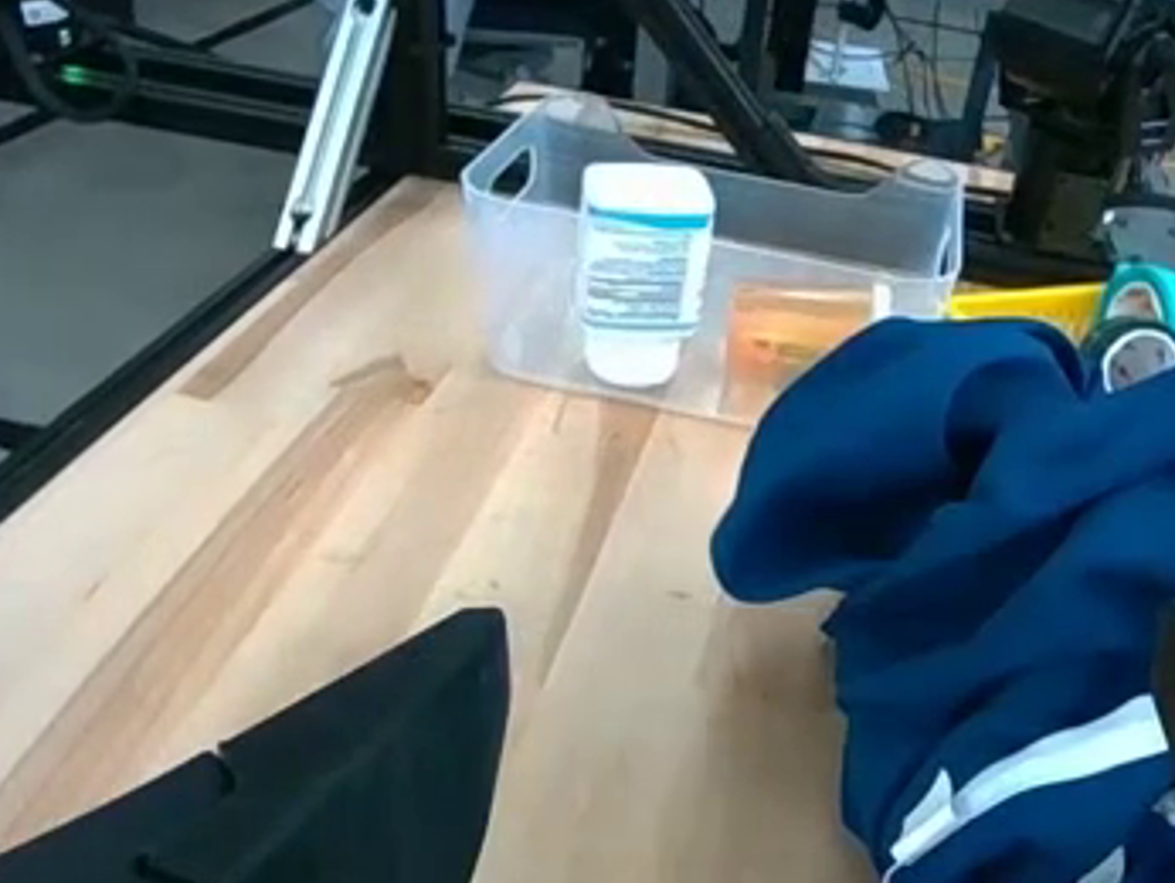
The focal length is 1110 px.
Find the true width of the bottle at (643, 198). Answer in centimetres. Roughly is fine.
5 cm
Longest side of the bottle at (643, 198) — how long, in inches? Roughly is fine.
3 in
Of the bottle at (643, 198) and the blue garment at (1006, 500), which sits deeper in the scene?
The bottle
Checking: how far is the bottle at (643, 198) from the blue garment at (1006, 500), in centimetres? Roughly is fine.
23 cm
